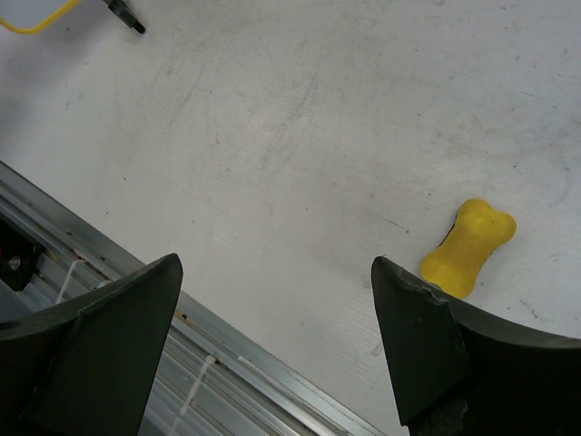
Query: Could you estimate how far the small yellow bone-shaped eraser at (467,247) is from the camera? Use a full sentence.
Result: The camera is separated from the small yellow bone-shaped eraser at (467,247) by 25.7 centimetres.
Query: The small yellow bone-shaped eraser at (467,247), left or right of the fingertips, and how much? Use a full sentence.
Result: The left/right displacement of the small yellow bone-shaped eraser at (467,247) relative to the tool tip is 13.5 centimetres to the right.
